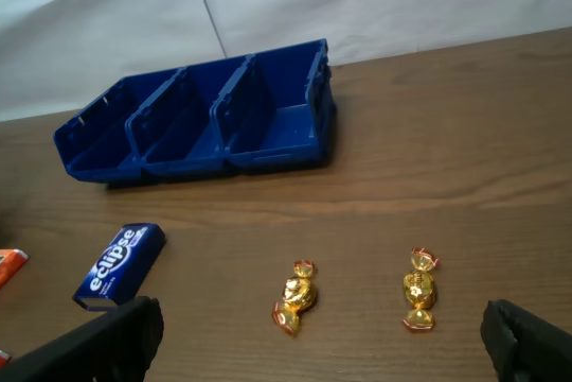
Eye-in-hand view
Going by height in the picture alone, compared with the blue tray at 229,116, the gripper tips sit lower.
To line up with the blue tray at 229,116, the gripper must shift left.
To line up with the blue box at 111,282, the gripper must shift left.
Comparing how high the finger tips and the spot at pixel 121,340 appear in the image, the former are higher.
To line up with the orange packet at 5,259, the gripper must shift left.
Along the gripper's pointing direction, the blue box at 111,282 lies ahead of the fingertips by 5.1 in.
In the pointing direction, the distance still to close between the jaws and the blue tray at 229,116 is 11.0 in.
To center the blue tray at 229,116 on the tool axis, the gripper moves 4.2 in to the left and 1.0 in down.
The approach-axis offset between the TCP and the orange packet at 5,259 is 7.5 in.
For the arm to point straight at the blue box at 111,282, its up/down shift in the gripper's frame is 4.6 in down.
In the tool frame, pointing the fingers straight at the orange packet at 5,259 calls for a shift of 12.6 in to the left and 5.7 in down.
